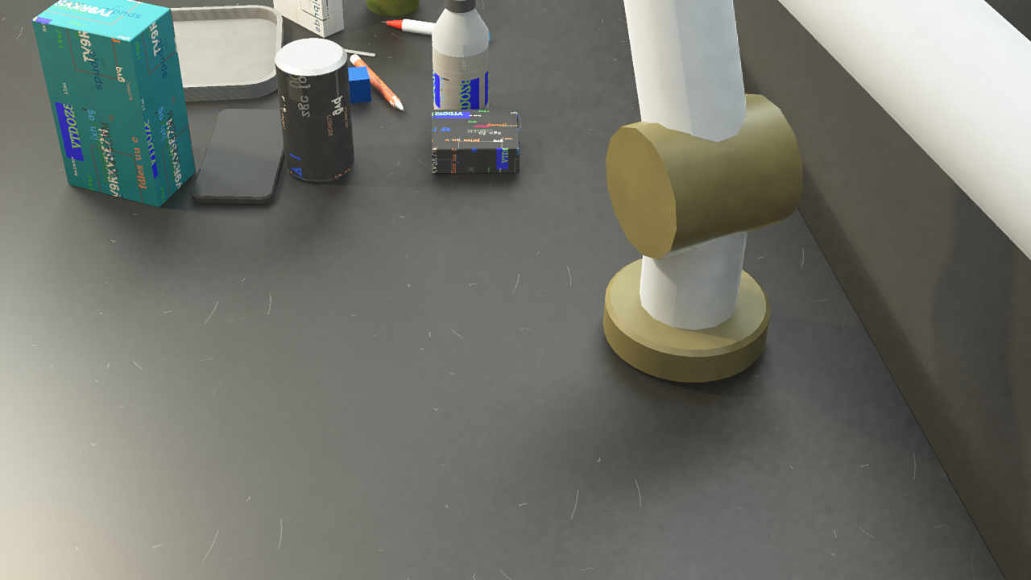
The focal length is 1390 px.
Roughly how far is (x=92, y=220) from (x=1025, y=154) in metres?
0.861

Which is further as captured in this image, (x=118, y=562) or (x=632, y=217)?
(x=632, y=217)

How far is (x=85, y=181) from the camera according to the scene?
130.6cm

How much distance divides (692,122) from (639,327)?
0.599ft

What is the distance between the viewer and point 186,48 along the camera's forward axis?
59.80 inches

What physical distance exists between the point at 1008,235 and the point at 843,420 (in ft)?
1.224

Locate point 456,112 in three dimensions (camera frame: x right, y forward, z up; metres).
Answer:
(-0.058, 1.376, 0.175)

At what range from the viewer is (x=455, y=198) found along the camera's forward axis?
130.9 centimetres

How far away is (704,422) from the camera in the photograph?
1078 mm

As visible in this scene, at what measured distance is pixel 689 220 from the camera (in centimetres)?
101.2

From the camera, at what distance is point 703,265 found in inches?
42.13

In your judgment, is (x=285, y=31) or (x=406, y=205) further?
(x=285, y=31)

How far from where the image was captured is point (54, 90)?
1250mm

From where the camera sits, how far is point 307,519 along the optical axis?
0.994m

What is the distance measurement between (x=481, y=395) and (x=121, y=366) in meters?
0.291

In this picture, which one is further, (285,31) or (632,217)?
(285,31)

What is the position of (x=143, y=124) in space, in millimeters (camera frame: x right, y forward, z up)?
(-329, 1234, 147)

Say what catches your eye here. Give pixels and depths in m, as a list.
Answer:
- bottle (460,58): 1.360 m
- cube (359,84): 1.429 m
